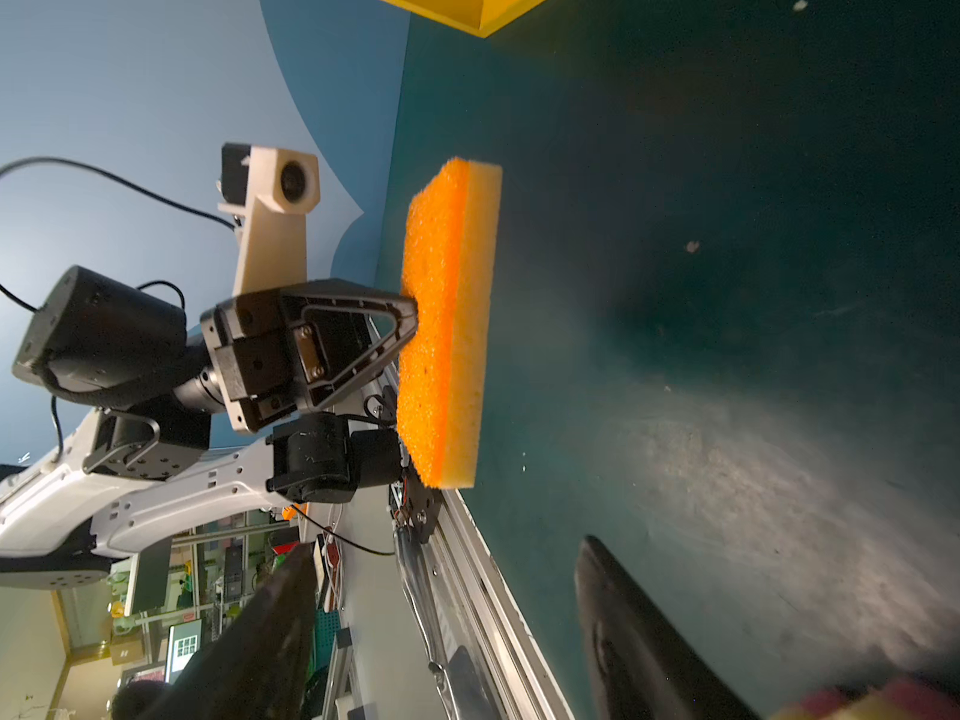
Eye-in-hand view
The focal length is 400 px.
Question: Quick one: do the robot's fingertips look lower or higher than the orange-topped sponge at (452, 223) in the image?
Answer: In the image, the robot's fingertips appear lower than the orange-topped sponge at (452, 223).

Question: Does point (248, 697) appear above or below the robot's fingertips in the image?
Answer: In the image, point (248, 697) is below the robot's fingertips.

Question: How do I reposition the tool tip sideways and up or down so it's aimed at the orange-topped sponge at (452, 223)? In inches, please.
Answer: Just 0.3 in right and 2.0 in up.

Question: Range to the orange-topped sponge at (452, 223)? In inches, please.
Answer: Somewhere near 6.1 in.

